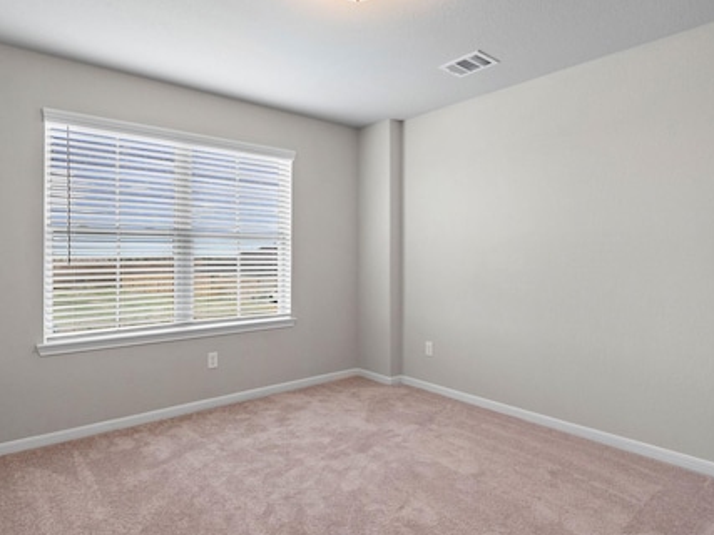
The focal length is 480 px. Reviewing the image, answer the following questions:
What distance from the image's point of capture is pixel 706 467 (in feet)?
8.82

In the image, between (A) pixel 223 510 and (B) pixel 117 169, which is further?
(B) pixel 117 169

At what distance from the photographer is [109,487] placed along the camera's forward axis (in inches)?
101

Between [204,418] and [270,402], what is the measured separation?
58 cm

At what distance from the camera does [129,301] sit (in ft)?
11.5

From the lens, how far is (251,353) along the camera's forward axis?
4.13m

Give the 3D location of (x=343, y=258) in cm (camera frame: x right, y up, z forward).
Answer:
(-13, 9, 474)

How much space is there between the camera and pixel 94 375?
332cm

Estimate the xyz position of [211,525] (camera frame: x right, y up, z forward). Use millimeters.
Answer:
(-653, -1164, 2191)

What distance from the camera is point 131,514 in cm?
229

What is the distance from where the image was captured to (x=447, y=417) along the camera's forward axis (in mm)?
3652

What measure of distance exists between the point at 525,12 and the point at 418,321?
2.69 metres

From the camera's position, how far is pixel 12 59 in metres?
2.97

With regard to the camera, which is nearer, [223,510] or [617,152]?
[223,510]

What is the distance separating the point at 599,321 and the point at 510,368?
0.79m

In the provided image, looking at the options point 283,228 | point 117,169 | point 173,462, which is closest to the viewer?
point 173,462

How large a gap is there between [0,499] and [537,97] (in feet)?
13.3

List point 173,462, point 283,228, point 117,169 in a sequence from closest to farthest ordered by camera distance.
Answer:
point 173,462 < point 117,169 < point 283,228

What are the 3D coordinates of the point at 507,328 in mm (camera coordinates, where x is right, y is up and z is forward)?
(1174, -474, 3737)

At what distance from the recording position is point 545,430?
338cm

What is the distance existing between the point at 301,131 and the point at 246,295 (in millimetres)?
1575

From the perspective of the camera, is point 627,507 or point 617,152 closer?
point 627,507

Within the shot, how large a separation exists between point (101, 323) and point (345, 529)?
2.25 metres
